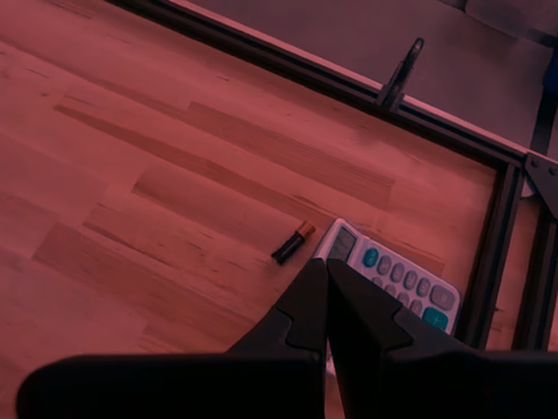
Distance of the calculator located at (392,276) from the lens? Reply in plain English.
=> Roughly 33 cm from the viewpoint.
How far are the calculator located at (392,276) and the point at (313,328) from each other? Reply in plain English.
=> I'd say 29 cm.
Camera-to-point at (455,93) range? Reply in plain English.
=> Roughly 149 cm from the viewpoint.
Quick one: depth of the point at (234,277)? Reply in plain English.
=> The point at (234,277) sits about 35 cm away.
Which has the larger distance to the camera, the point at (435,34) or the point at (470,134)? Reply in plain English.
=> The point at (435,34) is the more distant one.
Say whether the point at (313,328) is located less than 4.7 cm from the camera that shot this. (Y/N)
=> N
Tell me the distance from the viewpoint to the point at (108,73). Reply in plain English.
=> It's roughly 40 cm from the lens.
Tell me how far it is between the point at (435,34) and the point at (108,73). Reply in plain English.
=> Around 157 cm, point to point.
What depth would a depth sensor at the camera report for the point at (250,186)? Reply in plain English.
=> That's 37 cm.
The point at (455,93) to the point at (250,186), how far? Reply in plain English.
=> approx 141 cm
